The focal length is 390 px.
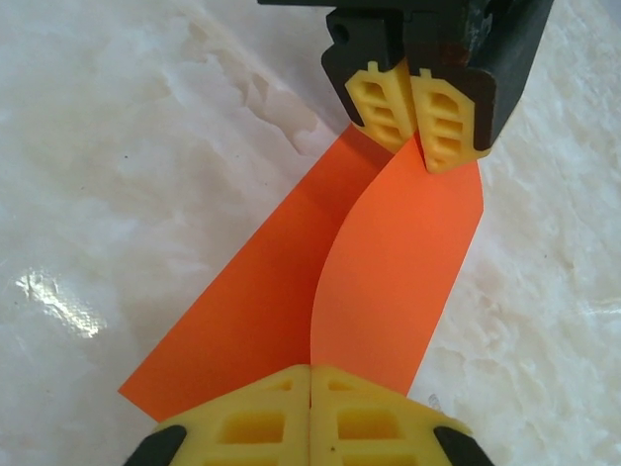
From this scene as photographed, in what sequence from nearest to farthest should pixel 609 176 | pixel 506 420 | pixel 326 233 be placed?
pixel 326 233 < pixel 506 420 < pixel 609 176

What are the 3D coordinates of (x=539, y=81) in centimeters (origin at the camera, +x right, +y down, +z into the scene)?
(19.4, -12.8, 32.8)

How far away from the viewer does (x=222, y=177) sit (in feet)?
0.55

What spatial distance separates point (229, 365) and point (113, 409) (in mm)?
41

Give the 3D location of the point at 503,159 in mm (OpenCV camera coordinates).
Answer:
(135, -51, 271)

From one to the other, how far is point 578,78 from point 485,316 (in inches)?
11.29

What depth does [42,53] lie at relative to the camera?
14.7 cm

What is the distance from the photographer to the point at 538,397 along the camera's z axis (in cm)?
22.4

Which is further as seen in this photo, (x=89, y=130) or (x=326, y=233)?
(x=326, y=233)

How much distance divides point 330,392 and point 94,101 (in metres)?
0.14

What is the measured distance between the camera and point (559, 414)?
228 millimetres

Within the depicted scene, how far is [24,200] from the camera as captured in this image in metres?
0.13

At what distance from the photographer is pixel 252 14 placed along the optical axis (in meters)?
0.20

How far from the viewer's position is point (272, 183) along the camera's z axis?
17.9 cm

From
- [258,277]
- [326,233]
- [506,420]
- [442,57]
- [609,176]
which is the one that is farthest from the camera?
[609,176]

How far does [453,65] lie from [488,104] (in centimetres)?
1.5

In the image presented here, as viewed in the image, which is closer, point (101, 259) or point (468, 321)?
point (101, 259)

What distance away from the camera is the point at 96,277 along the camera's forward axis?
0.14 metres

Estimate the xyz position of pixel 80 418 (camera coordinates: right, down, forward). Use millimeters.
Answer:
(-74, 59, 123)

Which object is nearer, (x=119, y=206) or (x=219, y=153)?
(x=119, y=206)

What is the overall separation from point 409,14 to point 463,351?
6.66 inches

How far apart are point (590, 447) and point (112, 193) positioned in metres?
0.30

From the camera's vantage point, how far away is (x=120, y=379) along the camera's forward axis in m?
0.13
